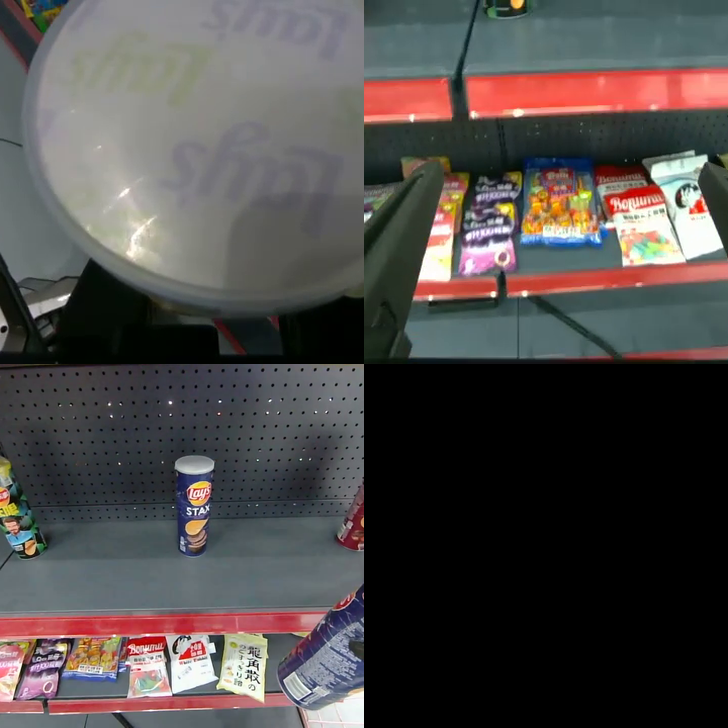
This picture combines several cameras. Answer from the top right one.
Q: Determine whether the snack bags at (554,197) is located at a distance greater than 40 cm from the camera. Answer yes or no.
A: Yes.
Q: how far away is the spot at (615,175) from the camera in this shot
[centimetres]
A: 79.2 cm, roughly.
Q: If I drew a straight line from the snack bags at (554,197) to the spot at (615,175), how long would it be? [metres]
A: Roughly 0.174 m.
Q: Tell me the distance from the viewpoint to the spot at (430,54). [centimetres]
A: 36.3 cm, roughly.
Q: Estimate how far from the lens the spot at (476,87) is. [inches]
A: Roughly 13.2 in from the viewpoint.
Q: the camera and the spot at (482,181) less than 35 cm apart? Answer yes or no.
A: No.
